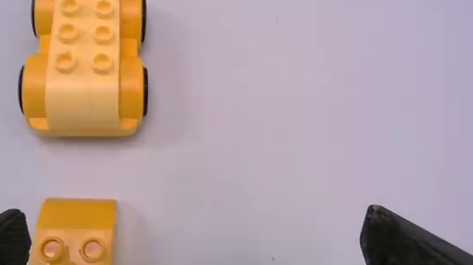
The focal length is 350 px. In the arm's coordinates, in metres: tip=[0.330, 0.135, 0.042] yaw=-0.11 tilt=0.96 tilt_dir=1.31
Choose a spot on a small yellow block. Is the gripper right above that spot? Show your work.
Small yellow block: pixel (76, 217)
Where the gripper would land: (159, 252)
Gap right in the image ≈ -0.038 m
Gap up in the image ≈ 0.012 m
Image right, in the arm's axes = (cos(yaw), sin(yaw)) = (cos(-0.11), sin(-0.11)) = (0.994, -0.110)
Image up, in the arm's axes = (-sin(yaw), cos(yaw)) = (0.110, 0.994)
Move = gap right × image right + gap up × image up = -0.038 × (0.994, -0.110) + 0.012 × (0.110, 0.994) = (-0.036, 0.016) m
Goal = tip + move = (0.330, 0.135) + (-0.036, 0.016) = (0.294, 0.151) m
Distance to move = √((-0.036)² + 0.016²) = 0.039 m
Lined up (within 0.02 m)? 0.039 ≥ 0.02, so no
